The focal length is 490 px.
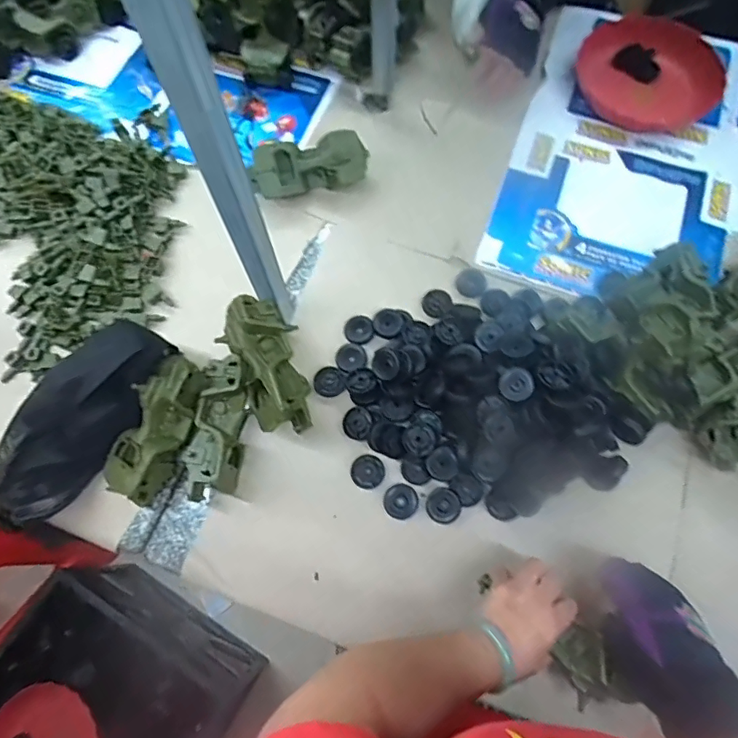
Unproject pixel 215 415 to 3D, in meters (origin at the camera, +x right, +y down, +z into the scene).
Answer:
(-0.199, 0.060, 0.632)

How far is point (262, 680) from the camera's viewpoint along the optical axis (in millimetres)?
1222

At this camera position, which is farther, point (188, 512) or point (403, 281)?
point (403, 281)

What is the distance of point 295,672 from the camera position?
1225mm

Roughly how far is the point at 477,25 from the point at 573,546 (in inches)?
33.23

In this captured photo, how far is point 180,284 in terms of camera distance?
29.92 inches

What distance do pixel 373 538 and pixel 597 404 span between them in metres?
0.328

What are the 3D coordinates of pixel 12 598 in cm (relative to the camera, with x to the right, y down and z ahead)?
(-98.2, 63.2, 134.1)

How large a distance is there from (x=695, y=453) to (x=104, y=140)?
104.2 centimetres

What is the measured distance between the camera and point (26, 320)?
2.341 ft

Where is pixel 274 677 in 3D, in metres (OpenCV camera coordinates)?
(-0.236, 0.772, 1.221)

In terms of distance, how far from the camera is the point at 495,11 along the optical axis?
2.623 feet

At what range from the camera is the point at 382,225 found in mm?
793

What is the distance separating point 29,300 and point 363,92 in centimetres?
65.8

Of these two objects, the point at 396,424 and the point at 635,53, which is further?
the point at 635,53

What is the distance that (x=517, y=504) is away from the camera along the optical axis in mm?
628

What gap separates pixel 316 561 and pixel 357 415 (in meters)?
0.193

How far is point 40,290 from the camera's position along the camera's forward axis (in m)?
0.723

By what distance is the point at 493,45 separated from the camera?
83.0 centimetres

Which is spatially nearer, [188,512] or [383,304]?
[188,512]

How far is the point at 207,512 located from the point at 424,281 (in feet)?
1.500

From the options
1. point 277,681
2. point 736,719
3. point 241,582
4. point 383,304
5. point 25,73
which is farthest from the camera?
point 277,681

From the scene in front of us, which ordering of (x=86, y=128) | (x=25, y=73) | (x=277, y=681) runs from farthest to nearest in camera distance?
(x=277, y=681) → (x=25, y=73) → (x=86, y=128)
